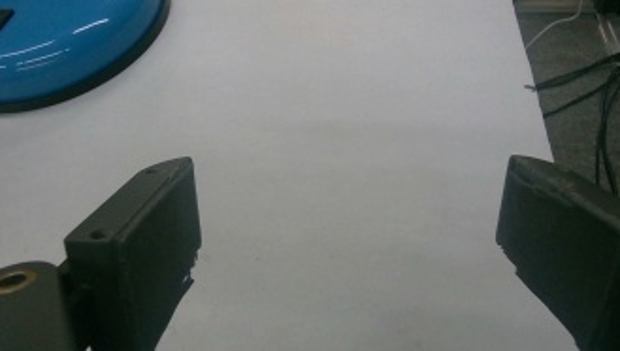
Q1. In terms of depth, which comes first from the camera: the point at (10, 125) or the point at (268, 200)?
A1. The point at (268, 200)

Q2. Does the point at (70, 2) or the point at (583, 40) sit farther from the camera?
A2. The point at (583, 40)

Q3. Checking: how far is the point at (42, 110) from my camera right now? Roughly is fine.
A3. Around 21 centimeters

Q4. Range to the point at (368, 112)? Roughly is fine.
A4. Around 19 centimeters

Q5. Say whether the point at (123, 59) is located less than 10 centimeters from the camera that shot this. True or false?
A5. False

